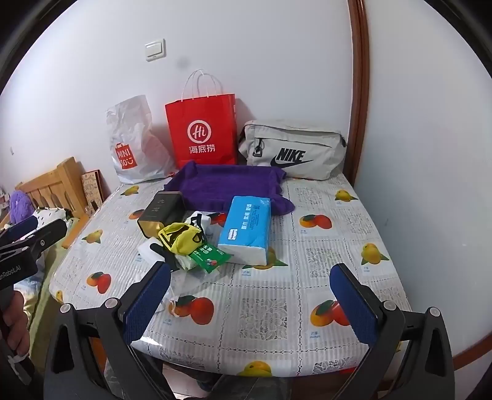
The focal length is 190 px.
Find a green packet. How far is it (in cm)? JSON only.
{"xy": [207, 256], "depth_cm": 32.6}
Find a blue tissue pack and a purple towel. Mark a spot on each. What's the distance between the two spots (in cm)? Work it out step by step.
Blue tissue pack: pixel (245, 234), depth ≈ 35.2 cm
Purple towel: pixel (209, 188), depth ≈ 58.9 cm
Offset across the image ≈ 16.5 cm
Depth offset = 58.9 - 35.2 = 23.7 cm
Total distance = sqrt(offset across the image^2 + depth offset^2) = sqrt(16.5^2 + 23.7^2) = 28.9 cm
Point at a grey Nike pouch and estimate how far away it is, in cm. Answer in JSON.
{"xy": [306, 150], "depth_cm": 58.3}
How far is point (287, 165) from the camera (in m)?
0.607
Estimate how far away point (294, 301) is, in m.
0.295
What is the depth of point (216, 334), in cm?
25.2
